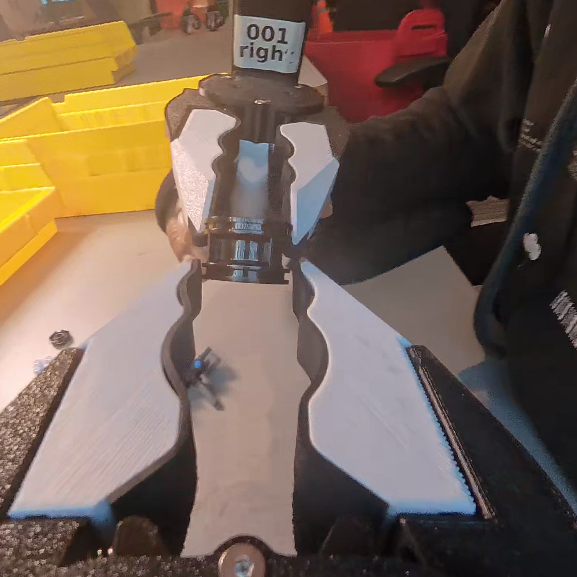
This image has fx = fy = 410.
Q1. Any idea how far the spot at pixel (260, 35) is from the spot at pixel (400, 401)? (in millimeters) Just the number.
A1. 231

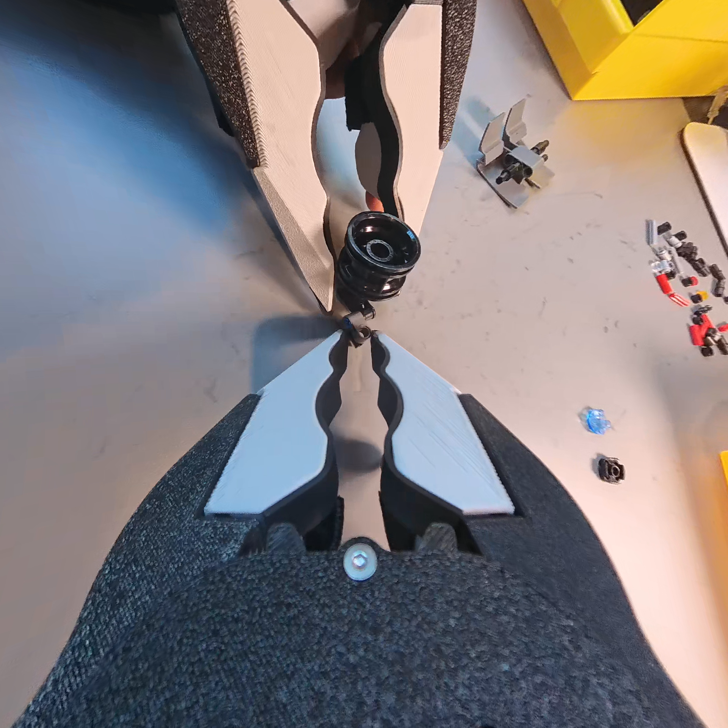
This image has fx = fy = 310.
Q2. Any idea how far the spot at pixel (437, 396) is from the spot at pixel (722, 622)? (in millimeters) Just the number.
A2. 270

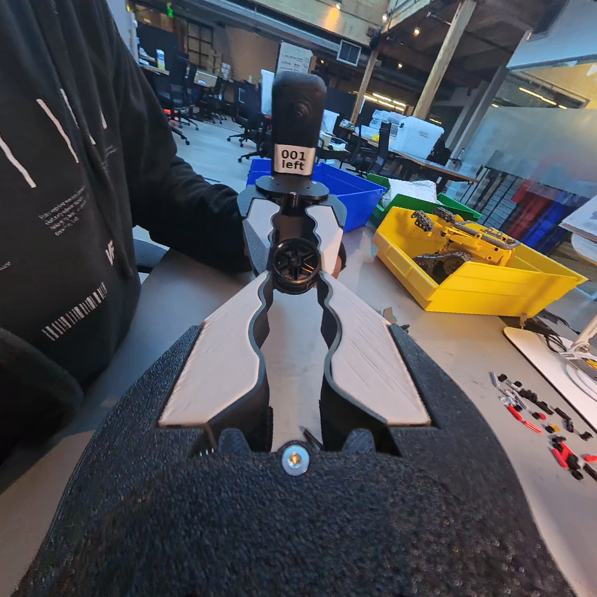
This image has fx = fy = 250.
Q3. Any idea how far the spot at pixel (588, 557) is from the spot at pixel (301, 400)? (in millimeters) Just the number.
A3. 240

